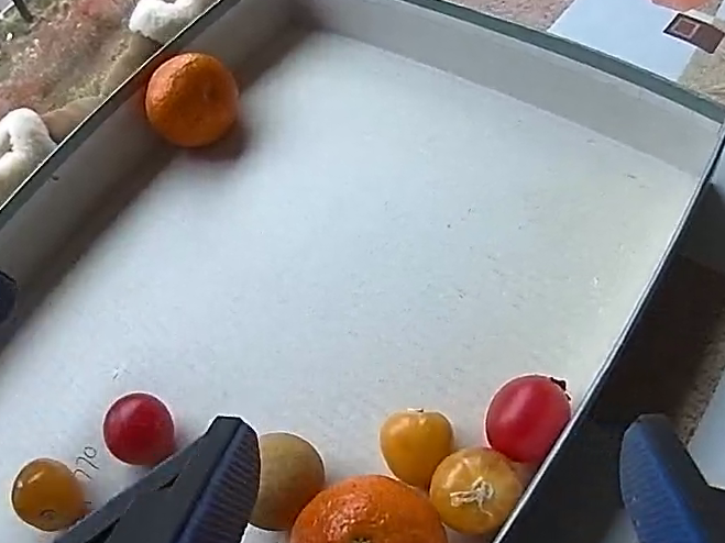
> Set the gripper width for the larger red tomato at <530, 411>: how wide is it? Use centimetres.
2.0
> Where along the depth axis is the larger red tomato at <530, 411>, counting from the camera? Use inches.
6.8
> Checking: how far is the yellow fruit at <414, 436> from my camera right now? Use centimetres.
17.4
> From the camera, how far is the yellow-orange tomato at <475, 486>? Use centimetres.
16.1
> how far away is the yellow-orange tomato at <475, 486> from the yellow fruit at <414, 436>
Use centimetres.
2.3
